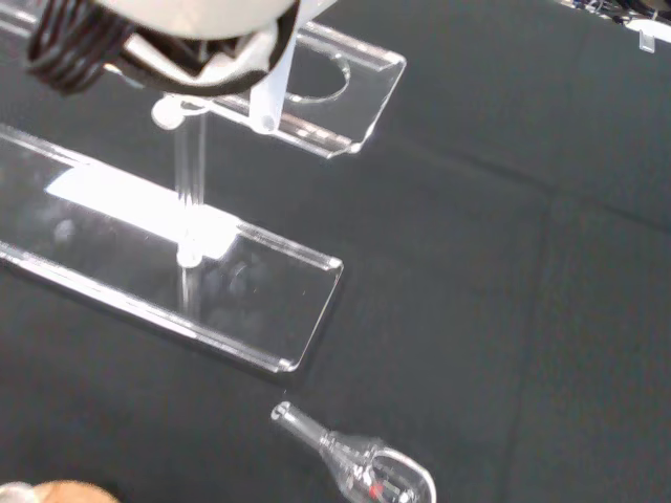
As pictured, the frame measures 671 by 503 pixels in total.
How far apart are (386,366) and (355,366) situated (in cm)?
2.1

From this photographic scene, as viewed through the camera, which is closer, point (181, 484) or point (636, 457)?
point (181, 484)

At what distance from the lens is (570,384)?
0.445 meters

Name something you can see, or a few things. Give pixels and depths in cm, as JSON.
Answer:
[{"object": "stand", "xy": [262, 303], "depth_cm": 43.4}]

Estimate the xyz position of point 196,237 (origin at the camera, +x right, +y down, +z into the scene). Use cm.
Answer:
(-9.3, -1.0, 42.0)

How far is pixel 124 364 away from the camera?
15.33 inches

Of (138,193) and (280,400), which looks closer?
(280,400)

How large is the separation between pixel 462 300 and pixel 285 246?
5.35 inches

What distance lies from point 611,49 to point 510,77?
0.161 metres

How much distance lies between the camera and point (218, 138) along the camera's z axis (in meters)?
0.522

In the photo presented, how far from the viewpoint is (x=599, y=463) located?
413 millimetres

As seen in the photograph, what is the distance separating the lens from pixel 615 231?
0.550 meters

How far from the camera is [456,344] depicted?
17.58 inches

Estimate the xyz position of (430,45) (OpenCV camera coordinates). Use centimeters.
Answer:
(9.5, -21.5, 66.6)

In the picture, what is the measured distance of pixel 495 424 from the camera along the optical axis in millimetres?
415

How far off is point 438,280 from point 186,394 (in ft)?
0.658

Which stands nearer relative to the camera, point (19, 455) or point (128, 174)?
point (19, 455)

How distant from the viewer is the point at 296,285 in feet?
1.473
